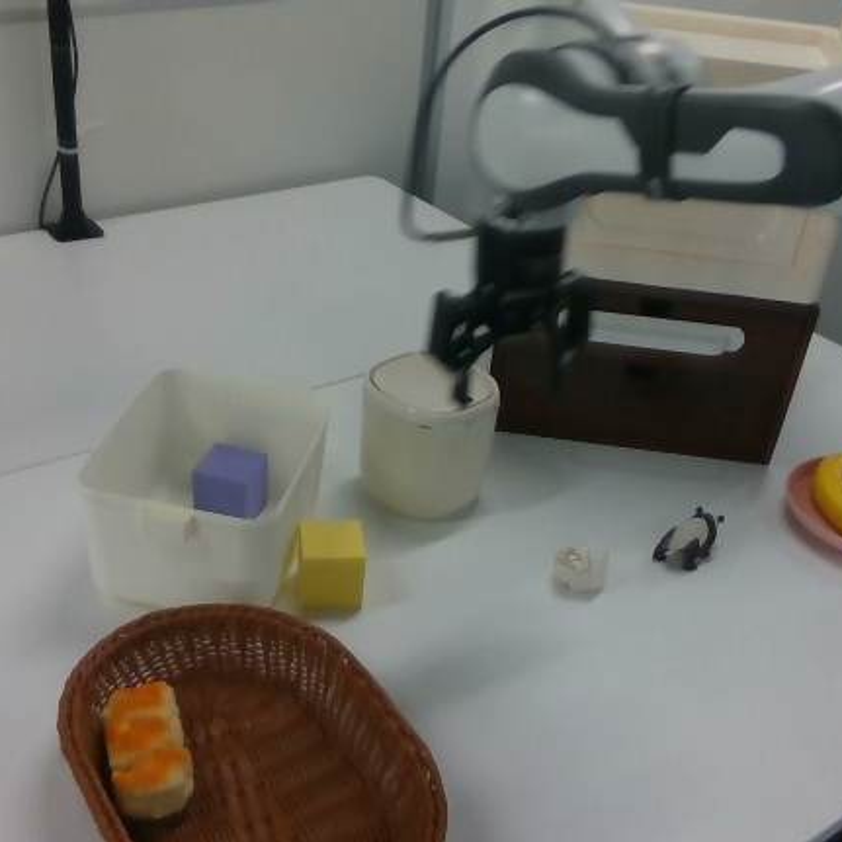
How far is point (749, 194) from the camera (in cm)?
68.8
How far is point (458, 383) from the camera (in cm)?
100.7
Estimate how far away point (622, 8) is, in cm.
83.0
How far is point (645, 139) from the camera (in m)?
0.711
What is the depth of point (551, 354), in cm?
104.7
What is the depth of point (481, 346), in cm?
98.7
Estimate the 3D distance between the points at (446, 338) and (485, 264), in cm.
6.7
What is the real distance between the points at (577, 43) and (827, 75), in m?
0.220
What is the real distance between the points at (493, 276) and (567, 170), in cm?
20.7
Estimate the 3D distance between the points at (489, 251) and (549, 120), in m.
0.210
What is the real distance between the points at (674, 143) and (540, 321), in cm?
31.5
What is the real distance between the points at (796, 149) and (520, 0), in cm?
27.0
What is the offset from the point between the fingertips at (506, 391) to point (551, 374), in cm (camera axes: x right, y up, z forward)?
4.1, 1.6, 0.9
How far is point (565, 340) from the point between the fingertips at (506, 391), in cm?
6.7
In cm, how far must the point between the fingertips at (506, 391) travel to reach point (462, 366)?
7.0
